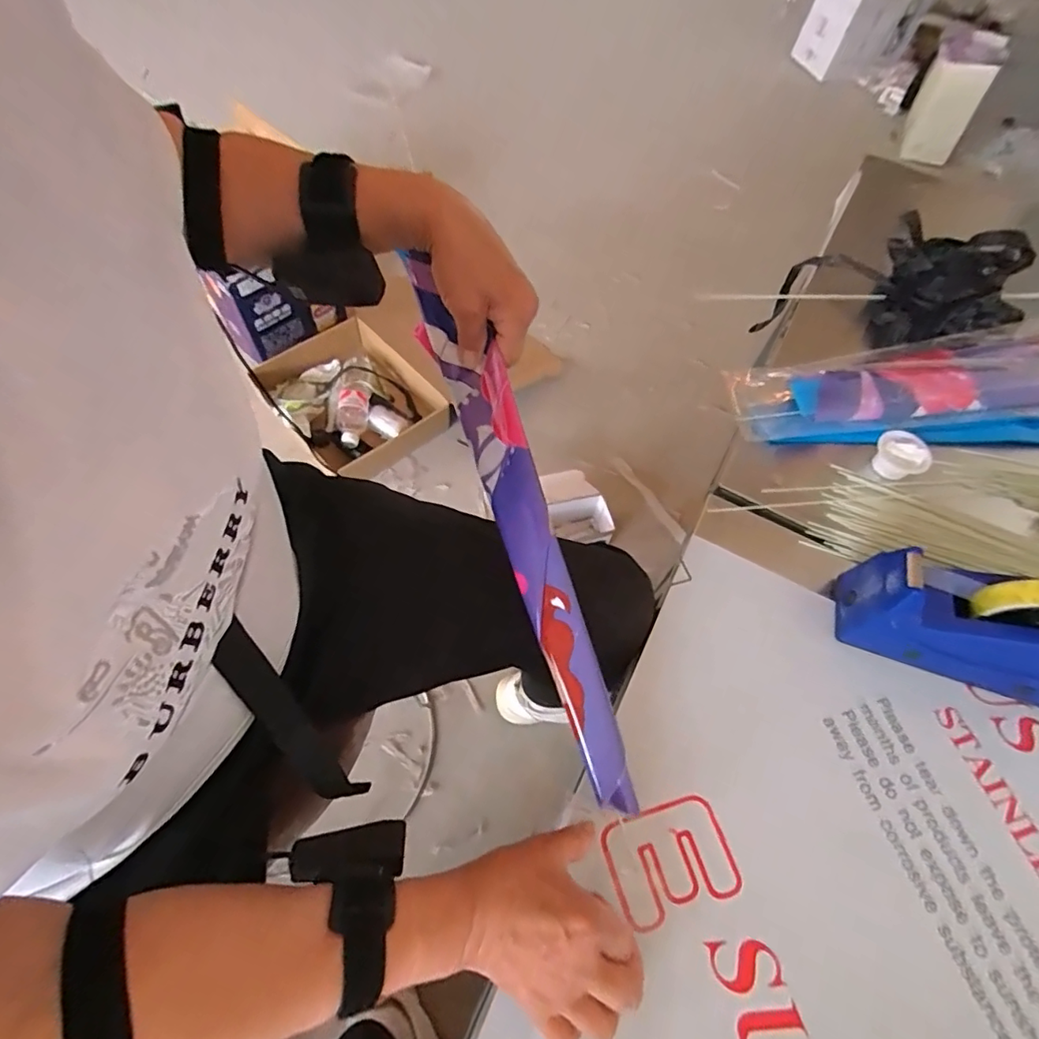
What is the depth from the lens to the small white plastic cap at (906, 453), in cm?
57.5
